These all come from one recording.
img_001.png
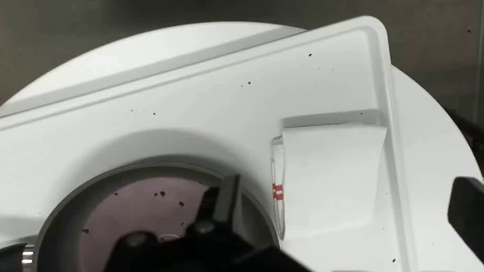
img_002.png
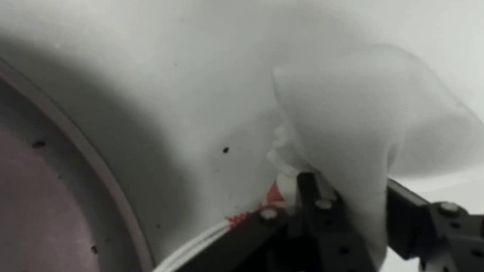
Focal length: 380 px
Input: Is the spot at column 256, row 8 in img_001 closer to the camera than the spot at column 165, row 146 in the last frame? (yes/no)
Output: no
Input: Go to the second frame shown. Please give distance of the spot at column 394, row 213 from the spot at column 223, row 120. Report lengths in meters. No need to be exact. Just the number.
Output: 0.12
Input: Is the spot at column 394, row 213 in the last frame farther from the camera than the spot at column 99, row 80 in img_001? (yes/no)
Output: no
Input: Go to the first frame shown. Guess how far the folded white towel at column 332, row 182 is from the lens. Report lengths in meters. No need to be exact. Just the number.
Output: 0.55
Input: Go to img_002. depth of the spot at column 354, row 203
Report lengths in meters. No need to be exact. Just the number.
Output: 0.14
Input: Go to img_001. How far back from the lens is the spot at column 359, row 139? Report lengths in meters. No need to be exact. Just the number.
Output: 0.53
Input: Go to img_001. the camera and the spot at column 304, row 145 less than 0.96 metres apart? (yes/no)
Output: yes
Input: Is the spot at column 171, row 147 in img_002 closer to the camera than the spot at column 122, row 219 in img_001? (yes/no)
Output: yes
